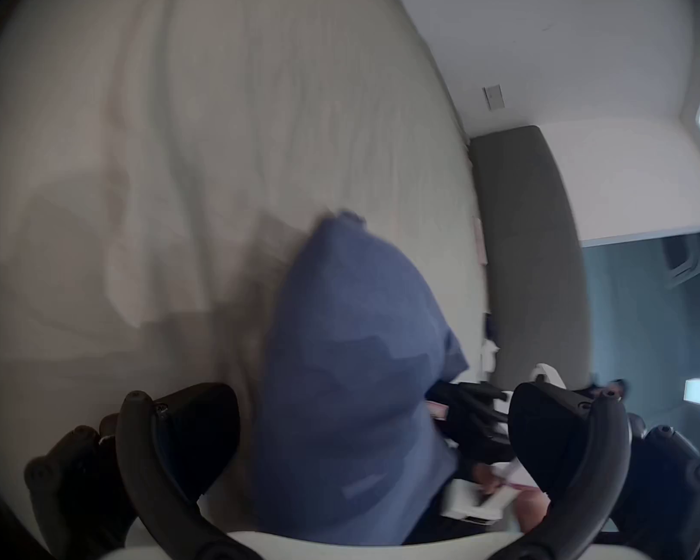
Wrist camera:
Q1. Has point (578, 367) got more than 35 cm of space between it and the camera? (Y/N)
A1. Y.

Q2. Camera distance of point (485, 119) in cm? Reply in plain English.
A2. Its depth is about 110.8 cm.

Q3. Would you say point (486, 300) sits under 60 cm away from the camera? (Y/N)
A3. N.

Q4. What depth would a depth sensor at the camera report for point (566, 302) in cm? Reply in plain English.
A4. Estimated at 77.3 cm.

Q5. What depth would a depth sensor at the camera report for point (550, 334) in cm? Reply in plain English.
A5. Somewhere near 78.9 cm.

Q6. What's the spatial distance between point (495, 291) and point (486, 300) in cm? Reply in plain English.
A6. ~6.4 cm

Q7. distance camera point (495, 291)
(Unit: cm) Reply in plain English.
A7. It's about 98.4 cm away.

